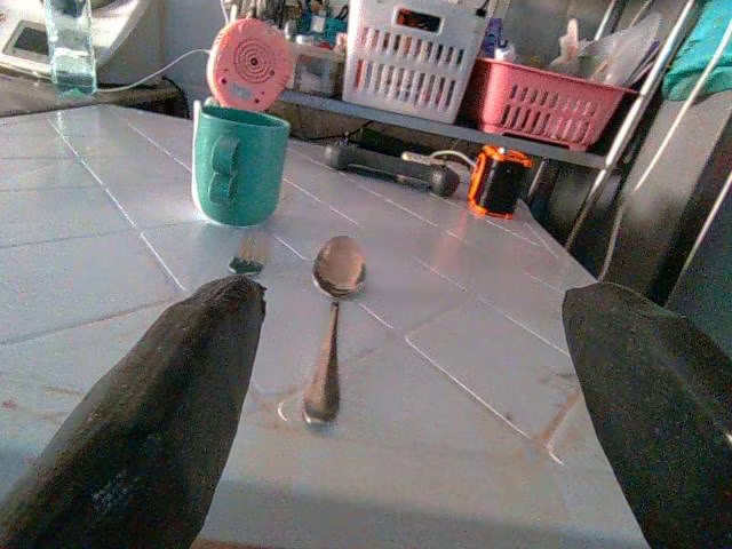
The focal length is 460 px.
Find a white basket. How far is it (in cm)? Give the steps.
Position in the image: (405, 69)
Endpoints: (348, 41), (471, 67)
Apparent size = √((471 - 348)² + (67 - 41)²) = 126 px
True size ≈ 22.1 cm
Distance = focal length × true size / apparent size = 460 × 22.1 / 126 = 80.7 cm
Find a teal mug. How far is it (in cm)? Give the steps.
Position in the image: (240, 145)
Endpoints: (193, 161), (282, 174)
Apparent size = √((282 - 193)² + (174 - 161)²) = 90 px
True size ≈ 7.5 cm
Distance = focal length × true size / apparent size = 460 × 7.5 / 90 = 38.3 cm
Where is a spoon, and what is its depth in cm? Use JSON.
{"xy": [339, 269], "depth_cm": 35.9}
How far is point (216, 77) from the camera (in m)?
0.765
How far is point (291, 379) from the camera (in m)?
0.249
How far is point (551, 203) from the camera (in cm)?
107.1
